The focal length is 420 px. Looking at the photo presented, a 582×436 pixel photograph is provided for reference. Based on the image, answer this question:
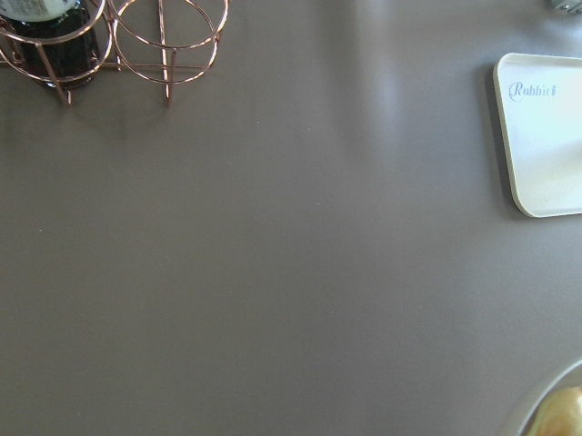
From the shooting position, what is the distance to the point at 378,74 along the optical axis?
514 mm

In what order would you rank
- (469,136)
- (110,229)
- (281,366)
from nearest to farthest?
(110,229) < (281,366) < (469,136)

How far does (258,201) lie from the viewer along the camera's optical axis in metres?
0.45

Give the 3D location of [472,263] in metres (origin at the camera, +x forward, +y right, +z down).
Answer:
(0.513, 0.219, 0.053)

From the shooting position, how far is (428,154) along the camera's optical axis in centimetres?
51.8

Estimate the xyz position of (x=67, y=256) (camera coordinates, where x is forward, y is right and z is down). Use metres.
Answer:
(0.387, -0.205, 0.033)

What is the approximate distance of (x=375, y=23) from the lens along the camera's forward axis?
20.61 inches

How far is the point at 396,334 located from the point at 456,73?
13.49 inches

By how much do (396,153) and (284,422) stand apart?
1.058ft

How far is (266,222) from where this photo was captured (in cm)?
44.6

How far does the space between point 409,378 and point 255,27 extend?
1.402ft

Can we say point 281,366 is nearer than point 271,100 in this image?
Yes

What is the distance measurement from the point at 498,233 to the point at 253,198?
0.32 m

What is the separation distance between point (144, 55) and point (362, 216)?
0.29m

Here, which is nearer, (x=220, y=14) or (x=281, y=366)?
(x=281, y=366)

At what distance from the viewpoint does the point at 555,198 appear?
1.844ft

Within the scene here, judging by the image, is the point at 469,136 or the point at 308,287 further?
the point at 469,136

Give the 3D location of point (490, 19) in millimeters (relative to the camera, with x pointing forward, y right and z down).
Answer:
(579, 273, -276)

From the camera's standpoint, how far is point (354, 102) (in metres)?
0.50

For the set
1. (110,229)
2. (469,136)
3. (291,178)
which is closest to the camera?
(110,229)

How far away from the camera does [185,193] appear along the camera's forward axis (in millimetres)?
426

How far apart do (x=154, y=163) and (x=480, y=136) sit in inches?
15.88

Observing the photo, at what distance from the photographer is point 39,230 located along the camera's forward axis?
38.4 centimetres
